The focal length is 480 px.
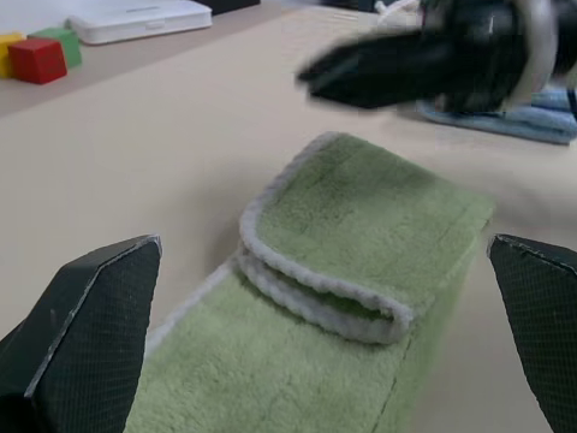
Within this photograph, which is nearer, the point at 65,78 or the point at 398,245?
the point at 398,245

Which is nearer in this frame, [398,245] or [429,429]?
[429,429]

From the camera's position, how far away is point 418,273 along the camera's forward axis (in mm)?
241

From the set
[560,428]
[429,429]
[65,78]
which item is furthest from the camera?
[65,78]

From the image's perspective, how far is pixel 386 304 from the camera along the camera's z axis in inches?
8.35

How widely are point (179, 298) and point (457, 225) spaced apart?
16.2cm

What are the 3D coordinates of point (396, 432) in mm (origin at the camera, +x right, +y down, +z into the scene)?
(42, 84, 184)

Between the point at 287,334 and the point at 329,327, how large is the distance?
2.0cm

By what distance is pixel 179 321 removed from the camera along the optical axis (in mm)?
225

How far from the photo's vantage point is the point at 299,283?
0.23 meters

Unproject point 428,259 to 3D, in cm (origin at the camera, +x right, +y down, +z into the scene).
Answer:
(7.4, 2.3, 25.0)

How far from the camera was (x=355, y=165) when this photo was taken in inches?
11.67

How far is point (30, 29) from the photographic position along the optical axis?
63.8cm

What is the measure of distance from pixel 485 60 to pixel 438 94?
2.8 cm

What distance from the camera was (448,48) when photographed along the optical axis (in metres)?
0.23

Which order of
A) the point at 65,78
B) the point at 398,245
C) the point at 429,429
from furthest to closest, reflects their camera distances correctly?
the point at 65,78 → the point at 398,245 → the point at 429,429

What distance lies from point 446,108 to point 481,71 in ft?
0.09

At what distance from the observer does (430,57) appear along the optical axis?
0.742ft

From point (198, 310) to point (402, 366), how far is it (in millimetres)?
99

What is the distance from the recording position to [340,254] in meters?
0.25

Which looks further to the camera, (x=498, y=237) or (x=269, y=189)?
(x=269, y=189)

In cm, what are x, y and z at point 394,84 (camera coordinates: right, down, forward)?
(5.2, -6.4, 22.8)

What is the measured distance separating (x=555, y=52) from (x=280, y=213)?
0.559 feet
